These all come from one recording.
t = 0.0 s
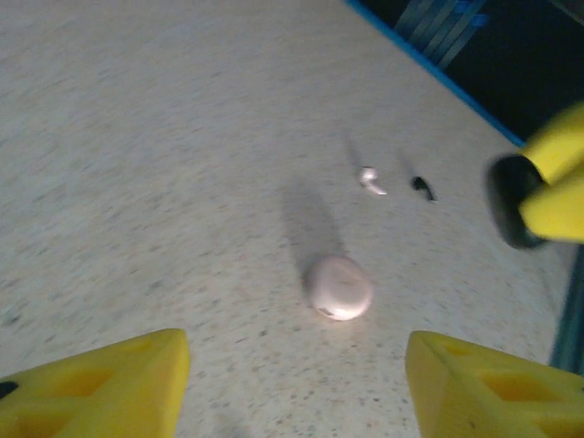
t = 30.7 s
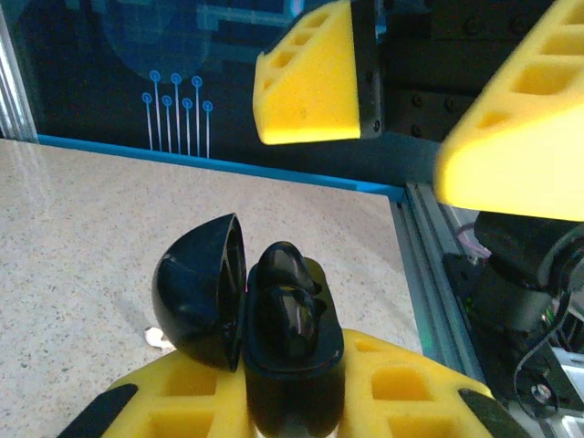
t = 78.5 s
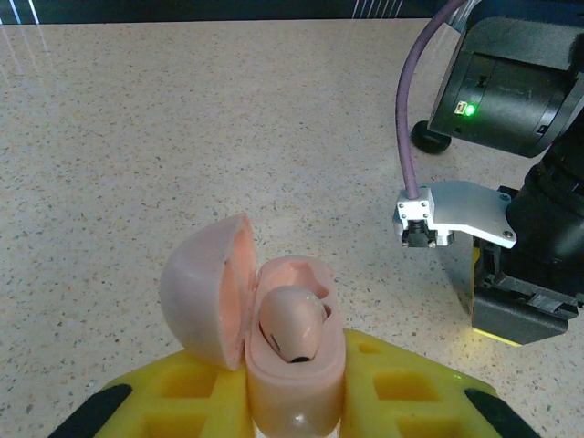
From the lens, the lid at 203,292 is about 0.063m away.
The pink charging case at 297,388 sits 0.063m from the camera.
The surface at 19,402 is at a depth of 0.201m.
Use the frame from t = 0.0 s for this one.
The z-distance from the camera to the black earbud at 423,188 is 0.385m.
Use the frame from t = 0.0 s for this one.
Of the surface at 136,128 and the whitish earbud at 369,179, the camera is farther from the whitish earbud at 369,179.
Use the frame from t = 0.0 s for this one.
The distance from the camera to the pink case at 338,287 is 0.248m.
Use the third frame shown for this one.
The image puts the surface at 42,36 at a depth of 0.420m.
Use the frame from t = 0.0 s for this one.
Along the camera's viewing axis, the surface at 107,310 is 0.202m out.
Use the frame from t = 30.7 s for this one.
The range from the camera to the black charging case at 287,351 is 0.063m.
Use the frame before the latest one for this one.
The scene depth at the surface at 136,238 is 0.422m.
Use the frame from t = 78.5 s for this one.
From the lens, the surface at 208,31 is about 0.511m away.
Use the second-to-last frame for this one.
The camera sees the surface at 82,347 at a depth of 0.290m.
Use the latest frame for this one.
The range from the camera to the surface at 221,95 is 0.423m.
